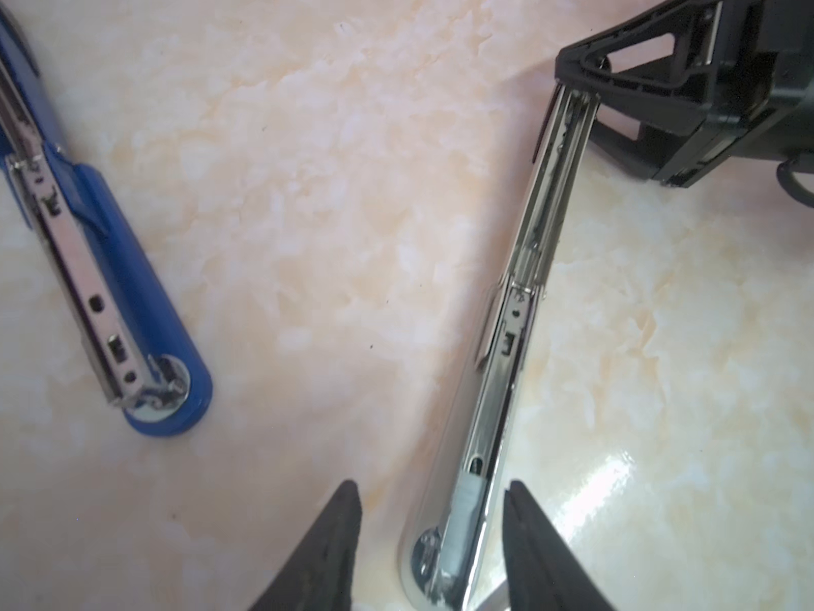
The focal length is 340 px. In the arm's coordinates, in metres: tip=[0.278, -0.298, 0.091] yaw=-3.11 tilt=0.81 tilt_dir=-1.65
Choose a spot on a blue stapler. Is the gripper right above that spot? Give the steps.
Blue stapler: at (149, 367)
Going straight down, the gripper lands at: (407, 472)
Offset right in the picture ≈ -0.116 m
Offset up in the picture ≈ 0.044 m
Picture right, in the arm's axes = (cos(yaw), sin(yaw)) = (cos(-3.11), sin(-3.11)) = (-1.000, -0.032)
Picture up, in the arm's axes = (-sin(yaw), cos(yaw)) = (0.032, -1.000)
Move = offset right × picture right + offset up × picture up = -0.116 × (-1.000, -0.032) + 0.044 × (0.032, -1.000) = (0.117, -0.040) m
New position = tip + move = (0.278, -0.298) + (0.117, -0.040) = (0.395, -0.338) m
Distance to move = √(0.117² + (-0.040)²) = 0.124 m
Lined up (within 0.02 m)? 0.124 ≥ 0.02, so no
